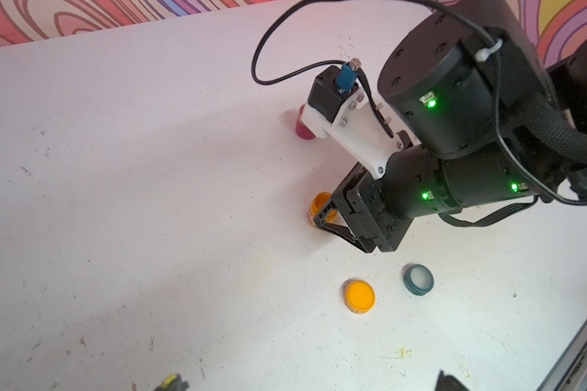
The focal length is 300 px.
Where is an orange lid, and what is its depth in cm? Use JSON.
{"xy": [357, 292], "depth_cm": 33.2}
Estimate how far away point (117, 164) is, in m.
0.36
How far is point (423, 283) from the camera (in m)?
0.36
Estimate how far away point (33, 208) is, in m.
0.32
